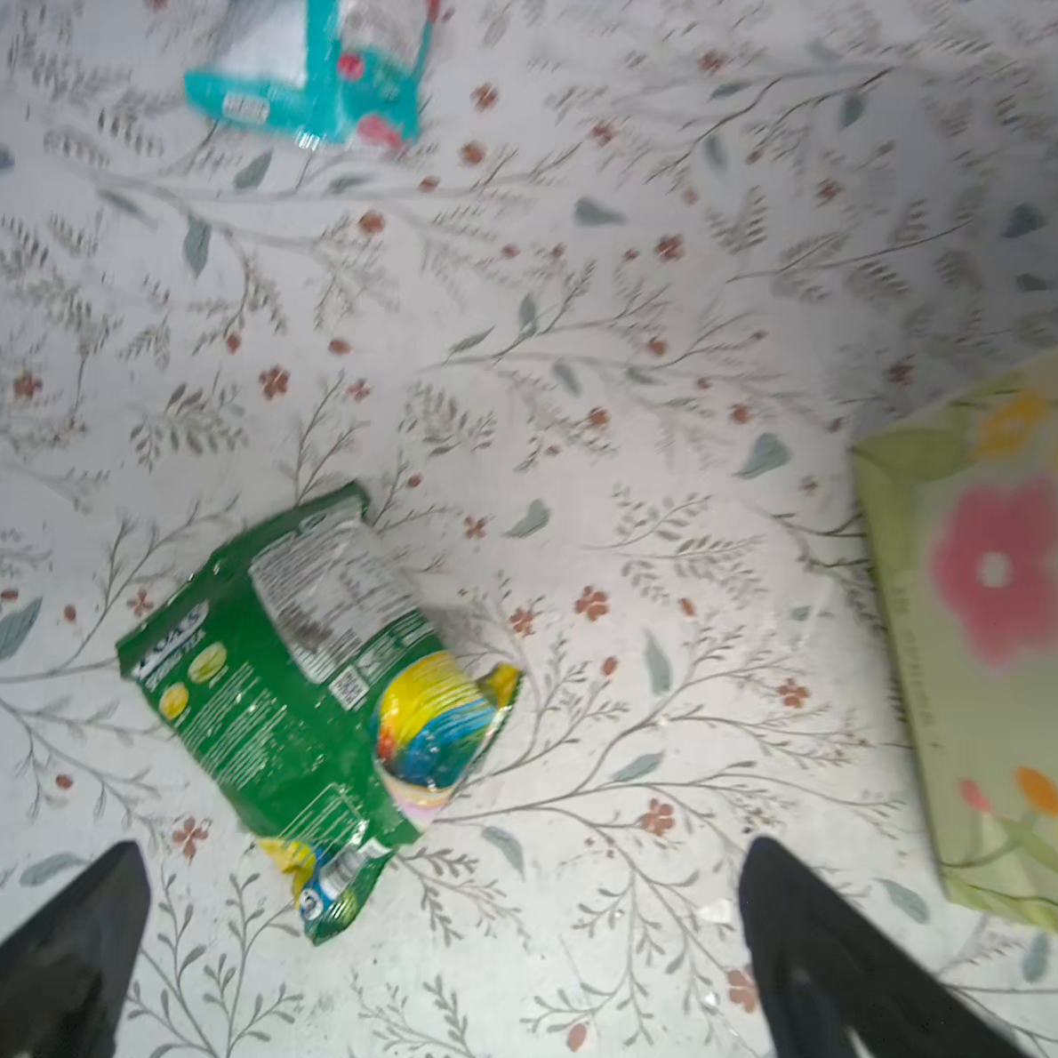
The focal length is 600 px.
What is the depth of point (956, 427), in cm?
24.7
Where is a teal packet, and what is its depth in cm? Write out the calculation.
Position in the image: (313, 72)
Opposite edges: (187, 74), (420, 74)
Size in the image = 420 − 187 = 233 px
Actual size ≈ 12.6 cm
Distance = focal length × actual size / size in the image = 600 × 12.6 / 233 = 32.4 cm
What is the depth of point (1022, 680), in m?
0.21
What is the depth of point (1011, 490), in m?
0.21
